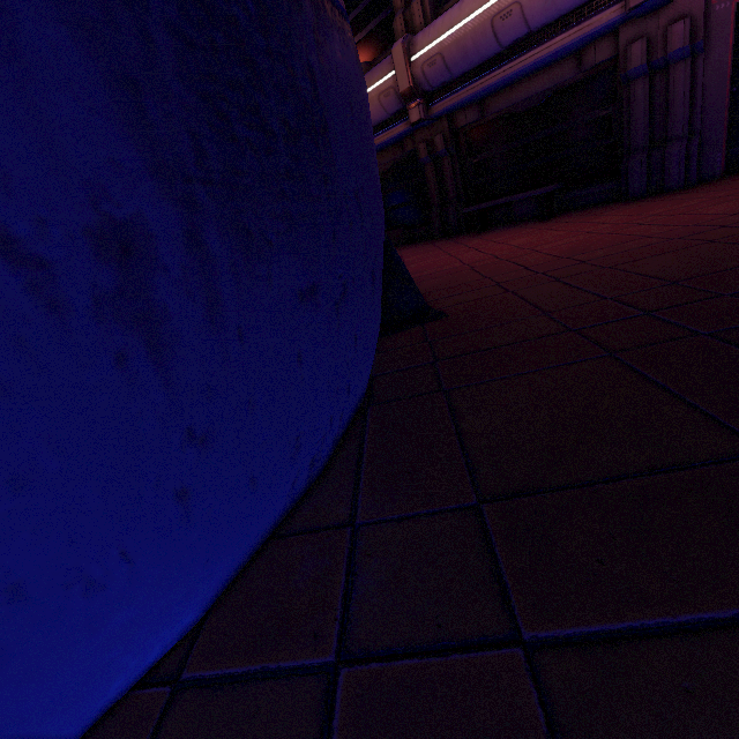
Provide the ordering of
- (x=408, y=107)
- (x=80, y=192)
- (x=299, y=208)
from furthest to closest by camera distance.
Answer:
(x=408, y=107) > (x=299, y=208) > (x=80, y=192)

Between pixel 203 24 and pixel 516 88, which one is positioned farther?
pixel 516 88

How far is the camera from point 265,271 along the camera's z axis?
3.21 ft

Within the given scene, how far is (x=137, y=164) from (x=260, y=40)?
0.53 metres

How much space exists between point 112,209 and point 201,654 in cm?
113

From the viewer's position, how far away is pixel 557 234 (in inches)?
231

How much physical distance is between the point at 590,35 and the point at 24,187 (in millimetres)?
9546

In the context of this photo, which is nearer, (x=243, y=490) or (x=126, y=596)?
(x=126, y=596)

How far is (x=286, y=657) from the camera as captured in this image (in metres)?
0.95

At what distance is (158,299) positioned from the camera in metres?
0.73

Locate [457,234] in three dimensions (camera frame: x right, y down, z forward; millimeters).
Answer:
(2493, -3797, 10430)

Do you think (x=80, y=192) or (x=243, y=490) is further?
(x=243, y=490)

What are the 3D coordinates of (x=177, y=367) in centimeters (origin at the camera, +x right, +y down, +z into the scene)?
(-42, 0, 80)

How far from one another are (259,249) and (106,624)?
92cm

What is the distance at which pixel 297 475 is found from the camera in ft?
4.56

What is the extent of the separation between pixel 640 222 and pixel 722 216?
3.35ft

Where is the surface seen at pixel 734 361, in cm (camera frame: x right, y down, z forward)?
(157, -3, 159)

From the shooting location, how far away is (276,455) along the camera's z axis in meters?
1.21

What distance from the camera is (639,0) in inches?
229

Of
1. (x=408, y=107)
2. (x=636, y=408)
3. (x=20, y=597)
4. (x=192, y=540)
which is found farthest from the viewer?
(x=408, y=107)

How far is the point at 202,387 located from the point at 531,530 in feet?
3.30

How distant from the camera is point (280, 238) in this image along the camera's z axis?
39.6 inches

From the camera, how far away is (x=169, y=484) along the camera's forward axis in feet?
2.78
